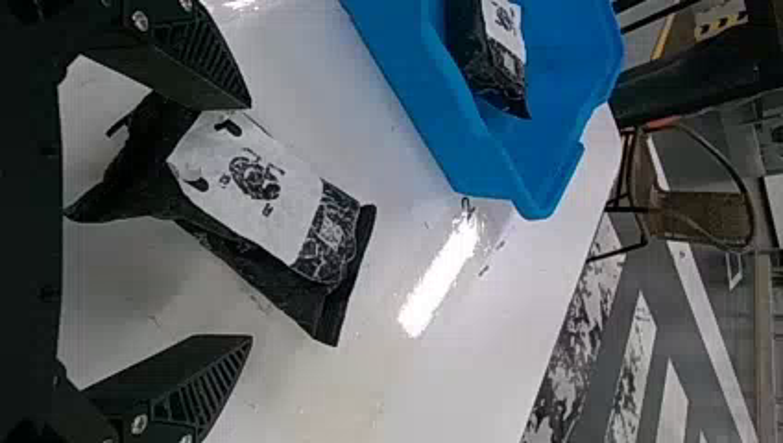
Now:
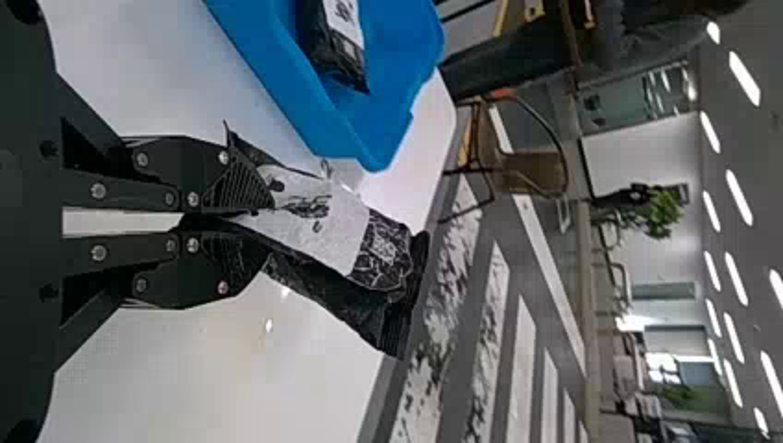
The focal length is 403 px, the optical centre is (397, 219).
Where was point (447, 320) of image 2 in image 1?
[575, 376]
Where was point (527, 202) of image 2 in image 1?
[685, 249]
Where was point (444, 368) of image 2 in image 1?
[567, 433]
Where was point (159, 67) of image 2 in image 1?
[288, 83]
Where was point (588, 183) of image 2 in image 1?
[771, 232]
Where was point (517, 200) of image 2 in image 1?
[672, 246]
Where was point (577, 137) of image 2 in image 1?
[758, 175]
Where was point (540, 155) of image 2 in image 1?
[712, 196]
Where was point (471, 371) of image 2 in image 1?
[601, 442]
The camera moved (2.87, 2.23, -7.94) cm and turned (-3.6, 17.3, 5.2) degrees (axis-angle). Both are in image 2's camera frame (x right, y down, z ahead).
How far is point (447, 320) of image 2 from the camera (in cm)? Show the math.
In image 1: (575, 376)
Lens distortion: small
Corrected for the turn = (575, 376) rotated by (3.6, -17.3, -5.2) degrees = (452, 326)
Disparity in y = 326 - 320 = 6 px, too small to triangulate
Depth by eye ~ 234.6 cm
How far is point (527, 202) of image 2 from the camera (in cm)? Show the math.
In image 1: (685, 249)
Lens distortion: small
Corrected for the turn = (685, 249) rotated by (3.6, -17.3, -5.2) degrees = (530, 204)
Disparity in x = 530 - 527 = 3 px, too small to triangulate
Depth by eye ~ 449.6 cm
